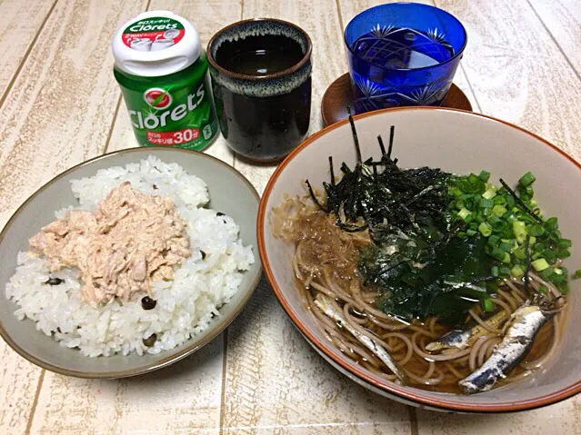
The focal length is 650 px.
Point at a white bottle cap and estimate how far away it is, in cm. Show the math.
Location: (155, 44)
Opposite edges: (113, 50), (199, 39)
Apparent size = √((199 - 113)² + (50 - 39)²) = 87 px
Physical size ≈ 5.5 cm
Distance = focal length · physical size / apparent size = 650 · 5.5 / 87 = 41.1 cm
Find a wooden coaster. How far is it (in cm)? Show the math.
Location: (345, 98)
Opposite edges: (323, 100), (466, 98)
Apparent size = √((466 - 323)² + (100 - 98)²) = 143 px
Physical size ≈ 10.5 cm
Distance = focal length · physical size / apparent size = 650 · 10.5 / 143 = 47.7 cm
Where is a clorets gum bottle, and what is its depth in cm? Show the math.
Location: (165, 82)
Opposite edges: (145, 13), (186, 147)
Apparent size = √((186 - 145)² + (147 - 13)²) = 140 px
Physical size ≈ 9.2 cm
Distance = focal length · physical size / apparent size = 650 · 9.2 / 140 = 42.7 cm
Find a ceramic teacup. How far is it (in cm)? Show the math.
Location: (262, 87)
Opposite edges: (258, 20), (265, 162)
Apparent size = √((265 - 258)² + (162 - 20)²) = 142 px
Physical size ≈ 9.4 cm
Distance = focal length · physical size / apparent size = 650 · 9.4 / 142 = 43.0 cm
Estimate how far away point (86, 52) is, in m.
0.569
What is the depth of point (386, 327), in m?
0.367
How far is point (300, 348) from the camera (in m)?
0.382
